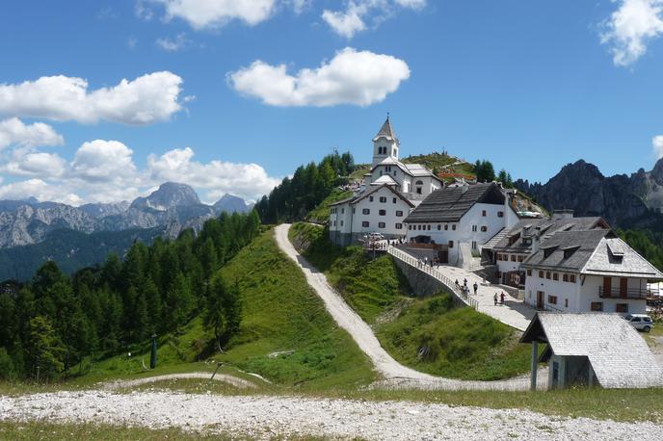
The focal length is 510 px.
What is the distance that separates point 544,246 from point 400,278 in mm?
20913

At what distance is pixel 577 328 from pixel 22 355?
74753 millimetres

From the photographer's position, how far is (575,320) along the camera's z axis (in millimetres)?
25156

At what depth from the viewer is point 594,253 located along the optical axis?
44250 millimetres

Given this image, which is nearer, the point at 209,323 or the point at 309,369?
the point at 309,369

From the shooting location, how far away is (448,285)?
55.3 m

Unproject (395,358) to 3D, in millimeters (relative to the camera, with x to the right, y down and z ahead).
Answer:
(5836, 12594, 46312)

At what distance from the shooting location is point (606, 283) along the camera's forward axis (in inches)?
1710

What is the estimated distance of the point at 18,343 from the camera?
75.6 m

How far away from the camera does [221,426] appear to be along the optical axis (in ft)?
62.5

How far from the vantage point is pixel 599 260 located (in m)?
44.0

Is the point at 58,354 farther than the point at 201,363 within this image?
Yes

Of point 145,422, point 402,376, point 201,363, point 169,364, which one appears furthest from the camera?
point 169,364

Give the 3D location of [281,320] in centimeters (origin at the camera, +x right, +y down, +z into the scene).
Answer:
(-653, 1313, 6694)

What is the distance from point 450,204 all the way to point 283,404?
6048 centimetres

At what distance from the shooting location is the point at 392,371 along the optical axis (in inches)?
1590

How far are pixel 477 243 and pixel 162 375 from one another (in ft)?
149

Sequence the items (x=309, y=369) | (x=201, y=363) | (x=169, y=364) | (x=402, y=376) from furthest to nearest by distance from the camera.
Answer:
(x=169, y=364)
(x=201, y=363)
(x=309, y=369)
(x=402, y=376)

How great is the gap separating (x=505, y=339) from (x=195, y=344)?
47322 mm

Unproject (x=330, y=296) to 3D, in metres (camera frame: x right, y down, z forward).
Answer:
(-0.20, 10.51, 70.62)

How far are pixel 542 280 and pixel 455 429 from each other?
36.2 metres

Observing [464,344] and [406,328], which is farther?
[406,328]

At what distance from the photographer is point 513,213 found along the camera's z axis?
75.5m
